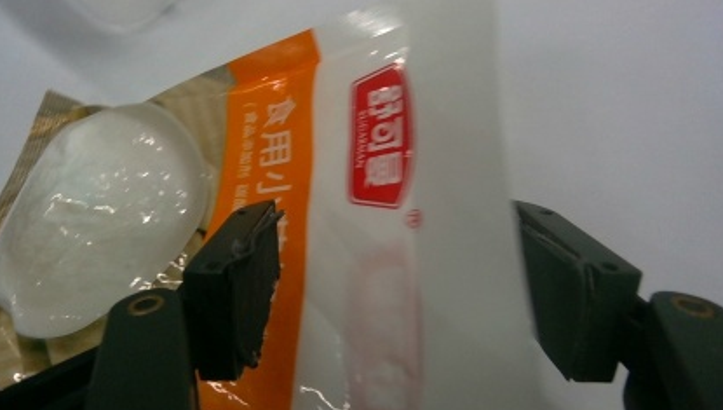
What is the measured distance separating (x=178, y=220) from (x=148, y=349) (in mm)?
105

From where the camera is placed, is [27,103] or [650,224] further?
[27,103]

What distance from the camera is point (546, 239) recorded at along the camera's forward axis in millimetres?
82

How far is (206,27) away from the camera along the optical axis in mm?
204

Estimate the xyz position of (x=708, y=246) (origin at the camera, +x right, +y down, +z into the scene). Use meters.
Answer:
(0.115, 0.014, 0.126)

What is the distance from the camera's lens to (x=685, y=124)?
142 millimetres

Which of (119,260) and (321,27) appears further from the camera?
(321,27)

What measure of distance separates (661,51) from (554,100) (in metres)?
0.048

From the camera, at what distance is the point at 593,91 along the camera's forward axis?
6.04 inches

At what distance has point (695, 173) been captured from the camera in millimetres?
135

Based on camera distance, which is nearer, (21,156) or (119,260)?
(119,260)

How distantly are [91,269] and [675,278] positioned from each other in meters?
0.208

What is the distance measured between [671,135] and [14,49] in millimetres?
337

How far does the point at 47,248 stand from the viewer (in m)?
0.152

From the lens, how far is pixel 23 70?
0.213 metres

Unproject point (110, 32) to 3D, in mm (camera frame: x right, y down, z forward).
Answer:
(-144, -99, 214)

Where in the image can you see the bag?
[356,171]

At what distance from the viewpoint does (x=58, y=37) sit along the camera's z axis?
0.719 feet
